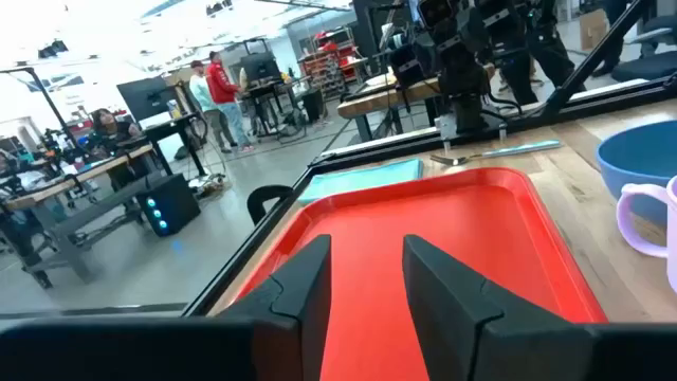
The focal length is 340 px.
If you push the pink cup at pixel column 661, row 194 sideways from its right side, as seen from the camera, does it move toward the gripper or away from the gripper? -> toward the gripper
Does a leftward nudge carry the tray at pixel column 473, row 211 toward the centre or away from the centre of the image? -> toward the centre
